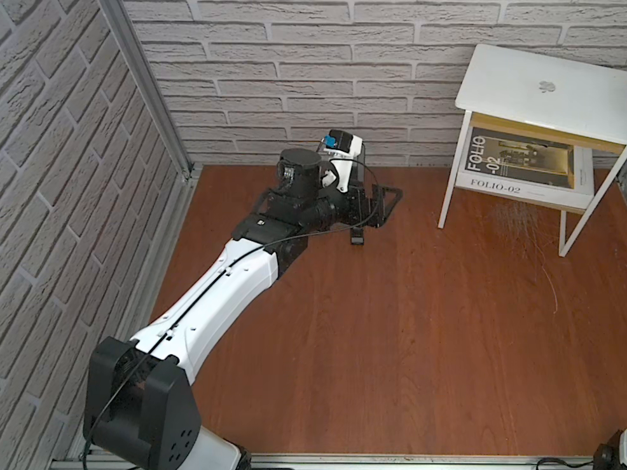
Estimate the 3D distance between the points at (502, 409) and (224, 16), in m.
0.94
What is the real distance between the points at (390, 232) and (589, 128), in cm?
49.3
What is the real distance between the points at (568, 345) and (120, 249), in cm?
95.0
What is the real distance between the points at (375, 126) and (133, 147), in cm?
55.8
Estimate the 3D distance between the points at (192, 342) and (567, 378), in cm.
71.6
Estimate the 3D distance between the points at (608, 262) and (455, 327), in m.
0.41
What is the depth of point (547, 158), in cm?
97.9
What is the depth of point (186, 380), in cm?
43.0
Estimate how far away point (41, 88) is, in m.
0.73
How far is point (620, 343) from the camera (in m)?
0.96
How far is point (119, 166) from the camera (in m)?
0.96
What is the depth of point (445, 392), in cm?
86.4
